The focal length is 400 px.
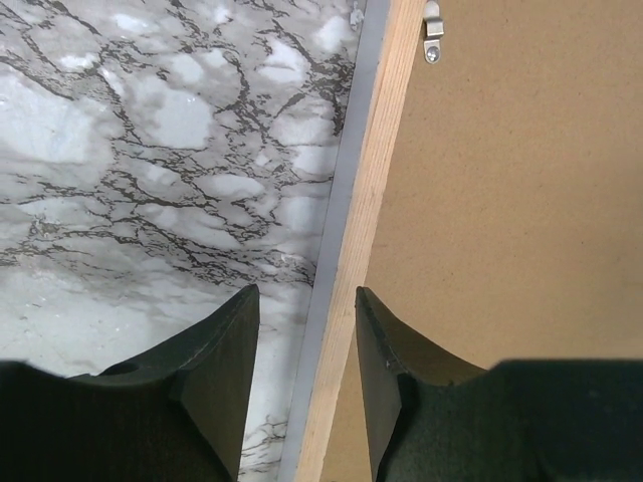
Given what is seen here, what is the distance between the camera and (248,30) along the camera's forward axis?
144 mm

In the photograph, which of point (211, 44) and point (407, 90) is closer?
point (211, 44)

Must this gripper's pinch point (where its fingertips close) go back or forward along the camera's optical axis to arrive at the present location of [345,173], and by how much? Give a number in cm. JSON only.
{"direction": "forward", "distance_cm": 2.3}

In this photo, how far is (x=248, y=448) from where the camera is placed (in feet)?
0.679

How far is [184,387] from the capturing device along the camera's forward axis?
70 millimetres

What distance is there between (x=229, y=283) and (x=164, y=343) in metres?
0.083

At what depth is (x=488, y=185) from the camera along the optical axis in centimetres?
19.9

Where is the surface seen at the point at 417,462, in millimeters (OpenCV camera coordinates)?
(15, 35, 63)

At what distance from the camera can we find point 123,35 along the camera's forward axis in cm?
13.0

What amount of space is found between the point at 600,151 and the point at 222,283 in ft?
0.717

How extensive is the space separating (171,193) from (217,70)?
0.049 meters

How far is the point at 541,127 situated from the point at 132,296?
8.25 inches

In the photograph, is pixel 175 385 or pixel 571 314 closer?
pixel 175 385

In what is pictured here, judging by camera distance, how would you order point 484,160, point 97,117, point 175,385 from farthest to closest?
point 484,160, point 97,117, point 175,385

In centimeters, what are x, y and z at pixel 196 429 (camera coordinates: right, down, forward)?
(-2.5, 3.6, 7.7)

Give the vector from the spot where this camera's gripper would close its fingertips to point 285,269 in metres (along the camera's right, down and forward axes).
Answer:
(-0.011, -0.008, 0.032)

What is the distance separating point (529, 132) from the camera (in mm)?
198

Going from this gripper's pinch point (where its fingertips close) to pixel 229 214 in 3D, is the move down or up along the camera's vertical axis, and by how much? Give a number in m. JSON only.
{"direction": "up", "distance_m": 0.032}

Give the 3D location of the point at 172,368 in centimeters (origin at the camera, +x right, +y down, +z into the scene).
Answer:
(-2.9, 2.3, 7.5)

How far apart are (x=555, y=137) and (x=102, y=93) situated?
0.688 feet

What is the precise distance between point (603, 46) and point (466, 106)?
0.284ft

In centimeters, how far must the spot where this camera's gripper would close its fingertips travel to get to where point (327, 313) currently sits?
4.5

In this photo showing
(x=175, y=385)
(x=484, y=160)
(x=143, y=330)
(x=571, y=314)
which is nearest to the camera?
(x=175, y=385)

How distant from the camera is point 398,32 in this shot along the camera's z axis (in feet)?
0.486

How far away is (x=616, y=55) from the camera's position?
0.203 metres

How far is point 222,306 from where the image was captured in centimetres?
12.0
